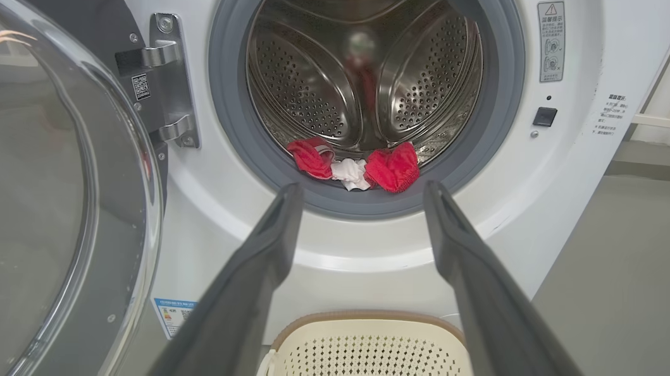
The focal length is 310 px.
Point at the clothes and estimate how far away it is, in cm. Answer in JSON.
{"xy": [393, 167], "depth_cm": 44.3}
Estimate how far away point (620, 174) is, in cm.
135.8
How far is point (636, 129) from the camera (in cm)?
154.4
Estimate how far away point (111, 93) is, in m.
0.159
